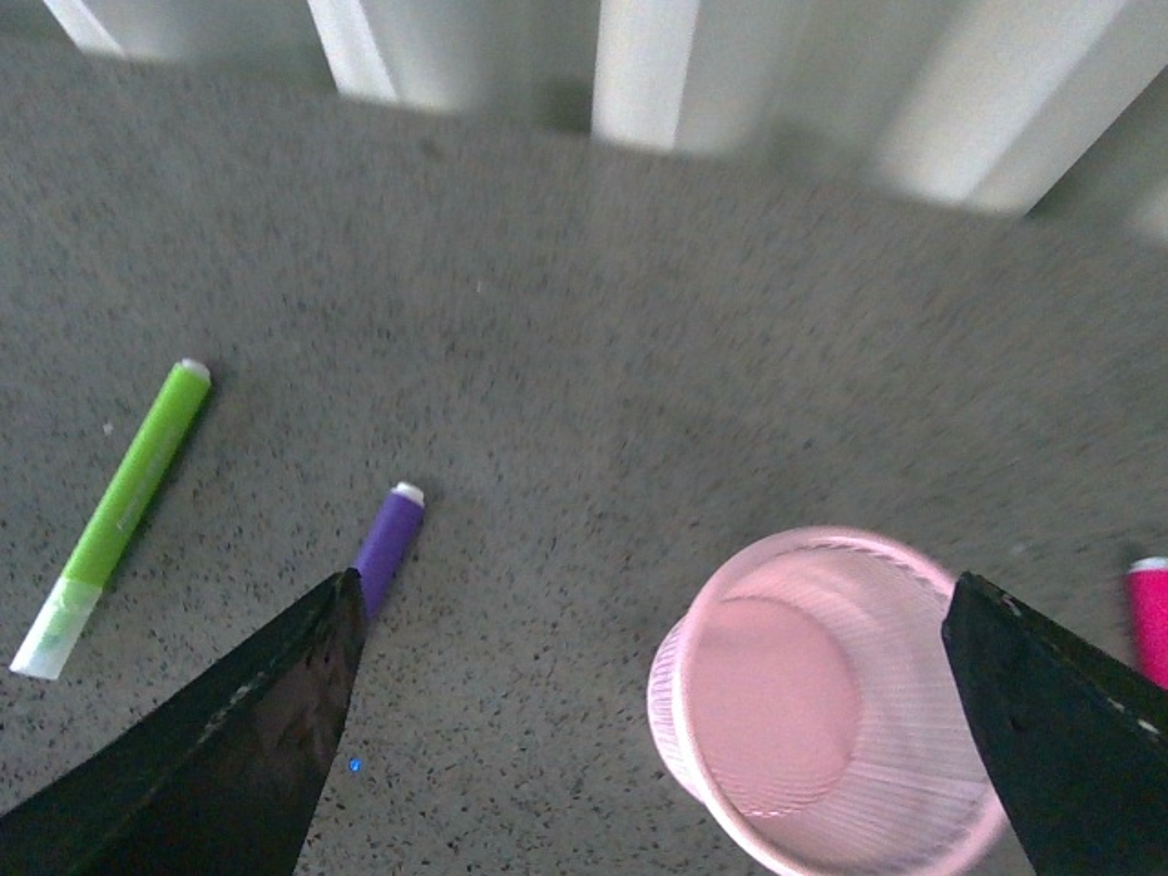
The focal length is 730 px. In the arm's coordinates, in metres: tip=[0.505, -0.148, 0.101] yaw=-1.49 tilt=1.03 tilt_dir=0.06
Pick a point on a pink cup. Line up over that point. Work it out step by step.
Pink cup: at (805, 707)
Where the gripper would land: (575, 758)
Offset right in the image ≈ 0.088 m
Offset up in the image ≈ 0.019 m
Image right, in the arm's axes = (cos(yaw), sin(yaw)) = (cos(-1.49), sin(-1.49)) = (0.081, -0.997)
Image up, in the arm's axes = (-sin(yaw), cos(yaw)) = (0.997, 0.081)
Move = offset right × image right + offset up × image up = 0.088 × (0.081, -0.997) + 0.019 × (0.997, 0.081) = (0.026, -0.086) m
Goal = tip + move = (0.505, -0.148) + (0.026, -0.086) = (0.531, -0.234) m
Distance to move = √(0.026² + (-0.086)²) = 0.090 m
Lined up before moving (within 0.02 m)? 0.090 ≥ 0.02, so no
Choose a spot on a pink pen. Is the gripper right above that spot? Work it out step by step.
Pink pen: at (1150, 573)
Where the gripper would land: (575, 758)
Offset right in the image ≈ 0.249 m
Offset up in the image ≈ 0.078 m
Image right, in the arm's axes = (cos(yaw), sin(yaw)) = (cos(-1.49), sin(-1.49)) = (0.081, -0.997)
Image up, in the arm's axes = (-sin(yaw), cos(yaw)) = (0.997, 0.081)
Move = offset right × image right + offset up × image up = 0.249 × (0.081, -0.997) + 0.078 × (0.997, 0.081) = (0.098, -0.242) m
Goal = tip + move = (0.505, -0.148) + (0.098, -0.242) = (0.603, -0.390) m
Distance to move = √(0.098² + (-0.242)²) = 0.261 m
Lined up (within 0.02 m)? 0.261 ≥ 0.02, so no
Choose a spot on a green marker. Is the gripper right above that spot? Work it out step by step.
Green marker: at (66, 610)
Where the gripper would land: (575, 758)
Offset right in the image ≈ -0.194 m
Offset up in the image ≈ 0.045 m
Image right, in the arm's axes = (cos(yaw), sin(yaw)) = (cos(-1.49), sin(-1.49)) = (0.081, -0.997)
Image up, in the arm's axes = (-sin(yaw), cos(yaw)) = (0.997, 0.081)
Move = offset right × image right + offset up × image up = -0.194 × (0.081, -0.997) + 0.045 × (0.997, 0.081) = (0.029, 0.197) m
Goal = tip + move = (0.505, -0.148) + (0.029, 0.197) = (0.534, 0.049) m
Distance to move = √(0.029² + 0.197²) = 0.199 m
Lined up (within 0.02 m)? 0.199 ≥ 0.02, so no
